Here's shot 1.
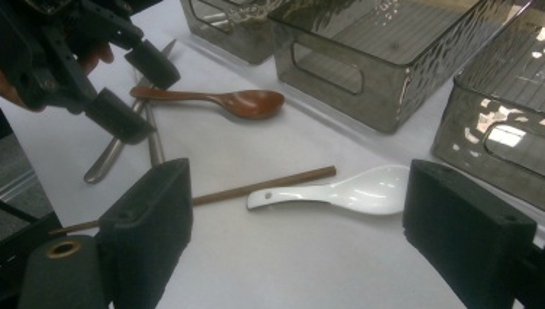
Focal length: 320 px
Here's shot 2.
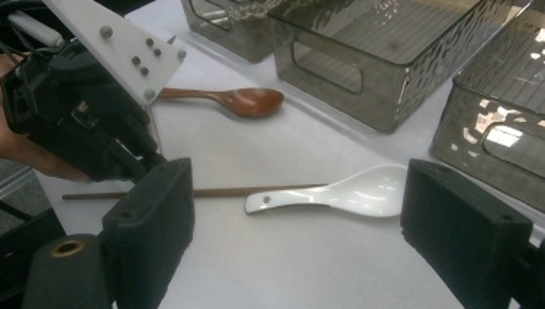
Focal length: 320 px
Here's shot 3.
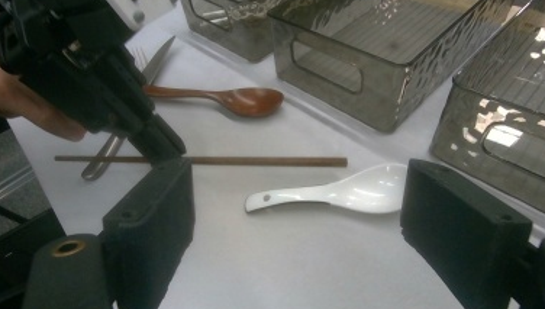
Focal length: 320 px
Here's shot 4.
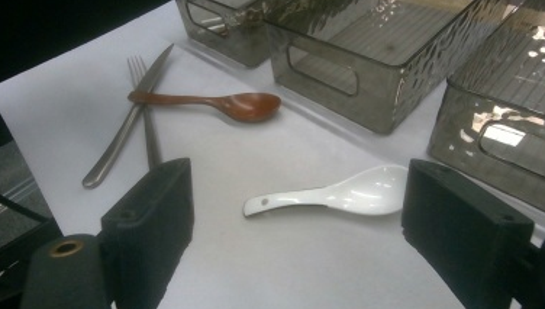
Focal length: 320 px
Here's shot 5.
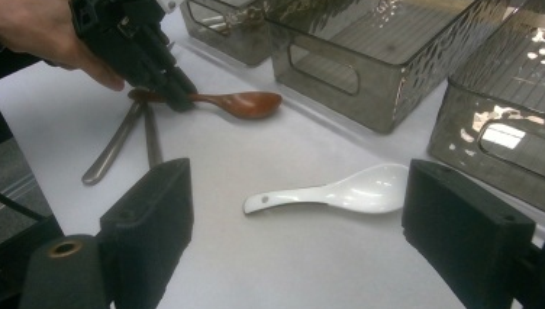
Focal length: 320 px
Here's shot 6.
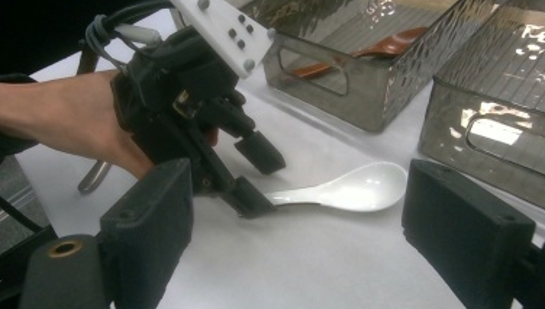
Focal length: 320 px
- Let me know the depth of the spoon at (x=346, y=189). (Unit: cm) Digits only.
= 26.1
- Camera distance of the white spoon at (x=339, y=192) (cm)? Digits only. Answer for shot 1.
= 24.6
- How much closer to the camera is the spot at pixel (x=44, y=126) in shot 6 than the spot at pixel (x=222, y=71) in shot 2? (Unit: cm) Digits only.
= 16.4
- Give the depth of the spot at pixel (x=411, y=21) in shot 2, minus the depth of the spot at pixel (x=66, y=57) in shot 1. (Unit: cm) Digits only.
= 22.2
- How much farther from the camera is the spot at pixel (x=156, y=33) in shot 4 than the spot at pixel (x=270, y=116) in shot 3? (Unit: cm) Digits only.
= 15.7
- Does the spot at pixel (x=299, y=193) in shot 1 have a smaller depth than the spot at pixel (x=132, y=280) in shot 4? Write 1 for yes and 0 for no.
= 0
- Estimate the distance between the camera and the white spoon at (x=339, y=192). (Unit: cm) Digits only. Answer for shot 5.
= 24.7
